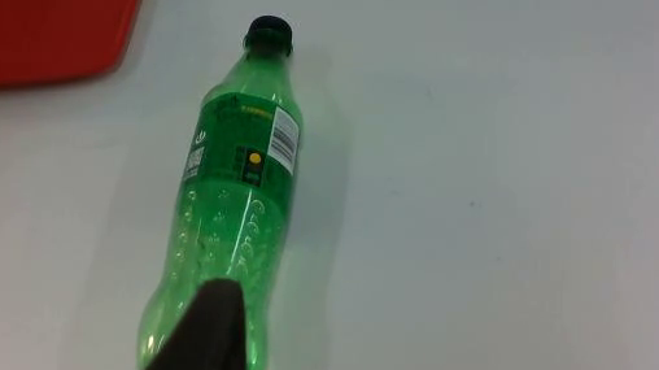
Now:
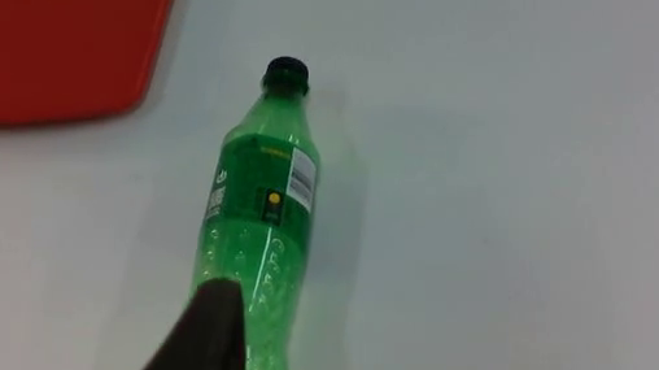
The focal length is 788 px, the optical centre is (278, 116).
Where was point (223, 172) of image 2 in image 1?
[202, 132]
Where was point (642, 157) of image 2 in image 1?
[634, 119]
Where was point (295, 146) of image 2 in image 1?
[277, 105]
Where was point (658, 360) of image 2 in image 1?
[648, 323]
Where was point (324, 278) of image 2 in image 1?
[307, 242]
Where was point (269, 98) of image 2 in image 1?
[251, 57]
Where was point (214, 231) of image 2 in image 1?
[192, 192]
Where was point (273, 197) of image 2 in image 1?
[253, 158]
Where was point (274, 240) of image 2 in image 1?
[254, 202]
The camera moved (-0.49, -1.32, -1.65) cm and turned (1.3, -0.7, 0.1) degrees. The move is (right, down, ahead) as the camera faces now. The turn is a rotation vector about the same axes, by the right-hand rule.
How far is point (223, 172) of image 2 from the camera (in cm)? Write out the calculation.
Same point in image 1: (202, 132)
Lens distortion: small
With the camera's turn undone = (202, 132) rotated by (-1.3, 0.7, -0.1) degrees = (212, 150)
Disparity in y = 150 - 172 = -22 px
Pixels from centre = 150 - 116 = 34 px
Depth = (focal length × move down - pixels from centre × move ahead) / disparity = (788 × (-1.32) - 34 × (-1.65)) / (-22) = (-1040.16 - (-56.1)) / (-22) = -984.06 / (-22) = 44.7 cm
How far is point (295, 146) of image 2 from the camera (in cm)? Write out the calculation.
Same point in image 1: (277, 105)
Lens distortion: small
With the camera's turn undone = (277, 105) rotated by (-1.3, 0.7, -0.1) degrees = (287, 123)
Disparity in y = 123 - 146 = -23 px
Pixels from centre = 123 - 116 = 7 px
Depth = (focal length × move down - pixels from centre × move ahead) / disparity = (788 × (-1.32) - 7 × (-1.65)) / (-23) = (-1040.16 - (-11.55)) / (-23) = -1028.61 / (-23) = 44.7 cm
